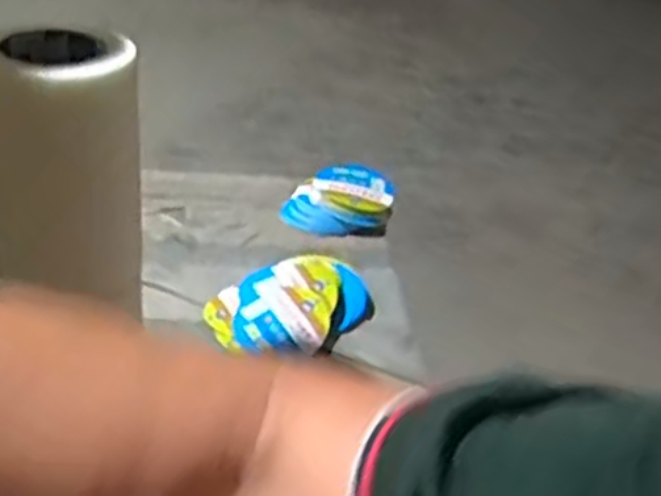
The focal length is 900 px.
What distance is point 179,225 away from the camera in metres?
1.229

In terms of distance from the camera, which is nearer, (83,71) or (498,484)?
(498,484)

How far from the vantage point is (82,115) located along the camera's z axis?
666 mm

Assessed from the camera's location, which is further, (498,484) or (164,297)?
(164,297)

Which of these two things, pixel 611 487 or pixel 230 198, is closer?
pixel 611 487

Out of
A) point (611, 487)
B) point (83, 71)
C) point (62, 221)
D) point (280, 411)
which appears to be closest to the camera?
point (611, 487)

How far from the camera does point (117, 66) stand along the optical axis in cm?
65.7

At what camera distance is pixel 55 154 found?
0.688 metres

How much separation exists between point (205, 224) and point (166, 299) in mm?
201

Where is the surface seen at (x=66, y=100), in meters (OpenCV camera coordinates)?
(-0.194, -0.108, 0.656)

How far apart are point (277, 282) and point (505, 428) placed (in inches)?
32.00

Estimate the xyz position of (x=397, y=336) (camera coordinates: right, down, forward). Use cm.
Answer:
(7.8, 10.4, 106.4)

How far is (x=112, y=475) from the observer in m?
0.278

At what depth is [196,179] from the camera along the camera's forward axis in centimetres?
133.5

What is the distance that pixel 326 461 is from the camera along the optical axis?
0.960 feet

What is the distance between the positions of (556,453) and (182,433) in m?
0.113

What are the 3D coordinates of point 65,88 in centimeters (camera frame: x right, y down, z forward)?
(-19.3, -11.6, 65.0)

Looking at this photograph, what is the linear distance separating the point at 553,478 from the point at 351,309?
82.3cm

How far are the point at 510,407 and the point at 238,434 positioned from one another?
0.086 metres

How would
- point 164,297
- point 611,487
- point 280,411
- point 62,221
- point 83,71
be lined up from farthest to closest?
point 164,297, point 62,221, point 83,71, point 280,411, point 611,487

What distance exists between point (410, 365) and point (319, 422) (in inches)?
29.46

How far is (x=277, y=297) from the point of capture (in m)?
1.048

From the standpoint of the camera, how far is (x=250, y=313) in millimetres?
1037
